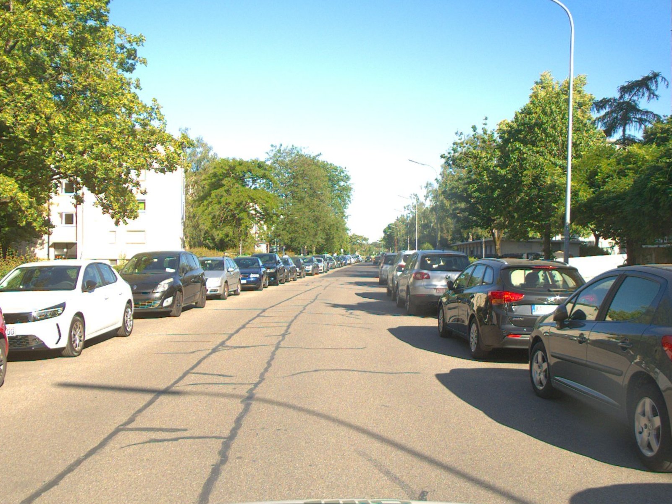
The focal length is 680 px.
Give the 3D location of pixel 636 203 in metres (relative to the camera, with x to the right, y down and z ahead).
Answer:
(8.01, -1.24, 18.24)

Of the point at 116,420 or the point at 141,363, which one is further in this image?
the point at 141,363

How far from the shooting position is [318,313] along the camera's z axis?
18.0 metres

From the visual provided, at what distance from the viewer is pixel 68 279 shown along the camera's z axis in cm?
1112

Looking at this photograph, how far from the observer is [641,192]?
18278 millimetres

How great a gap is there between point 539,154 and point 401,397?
805 inches

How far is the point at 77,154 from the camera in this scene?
81.1 feet

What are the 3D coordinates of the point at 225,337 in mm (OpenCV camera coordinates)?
(-2135, 1561, 13024)

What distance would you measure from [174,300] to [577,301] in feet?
38.0

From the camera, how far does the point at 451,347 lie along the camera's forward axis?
461 inches

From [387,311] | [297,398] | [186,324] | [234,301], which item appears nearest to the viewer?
[297,398]

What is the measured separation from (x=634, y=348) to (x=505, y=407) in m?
2.07

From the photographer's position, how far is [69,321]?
33.1 ft

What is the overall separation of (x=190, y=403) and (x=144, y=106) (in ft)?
77.0

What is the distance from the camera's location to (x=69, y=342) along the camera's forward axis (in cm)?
1007

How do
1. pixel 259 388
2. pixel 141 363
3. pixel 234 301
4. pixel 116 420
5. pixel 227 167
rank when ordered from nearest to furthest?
pixel 116 420
pixel 259 388
pixel 141 363
pixel 234 301
pixel 227 167

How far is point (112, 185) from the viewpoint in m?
26.0

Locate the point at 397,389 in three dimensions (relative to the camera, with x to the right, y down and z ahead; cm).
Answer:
(73, 155, 805)

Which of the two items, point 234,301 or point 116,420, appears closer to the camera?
point 116,420

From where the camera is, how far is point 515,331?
9612 millimetres

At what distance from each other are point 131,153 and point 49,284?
13.9 m

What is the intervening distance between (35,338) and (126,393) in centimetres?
273
